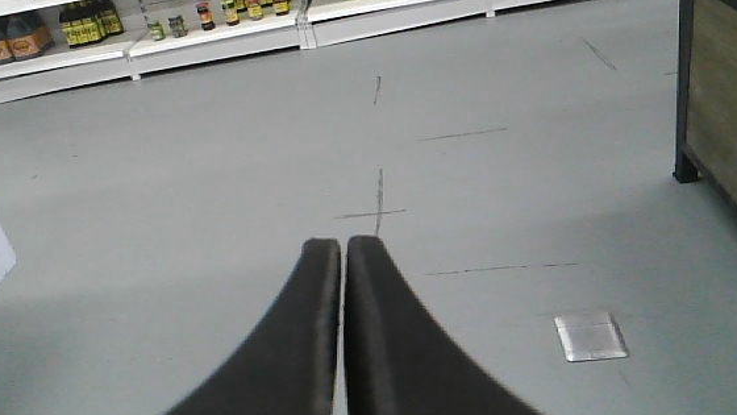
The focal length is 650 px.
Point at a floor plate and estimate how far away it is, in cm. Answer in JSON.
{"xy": [591, 336], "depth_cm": 129.3}
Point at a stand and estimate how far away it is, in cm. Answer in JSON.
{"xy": [723, 91], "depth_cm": 137.0}
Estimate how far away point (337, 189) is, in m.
1.996
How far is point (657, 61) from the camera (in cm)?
234.2
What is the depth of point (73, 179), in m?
2.444
